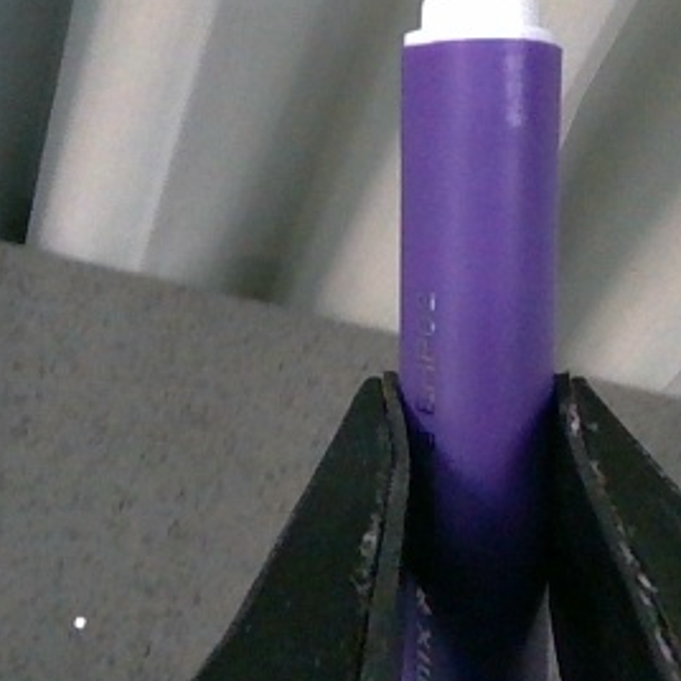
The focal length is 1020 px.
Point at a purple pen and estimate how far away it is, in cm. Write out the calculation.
Pixel: (478, 57)
Opposite edges: (401, 390), (549, 392)
Size in pixels = sqrt((549 - 401)**2 + (392 - 390)**2) = 148 px
Physical size ~ 1.3 cm
Distance = focal length * physical size / size in pixels = 1020 * 1.3 / 148 = 9.0 cm
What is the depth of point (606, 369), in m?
0.493
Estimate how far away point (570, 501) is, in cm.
8.3
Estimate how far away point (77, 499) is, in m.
0.330
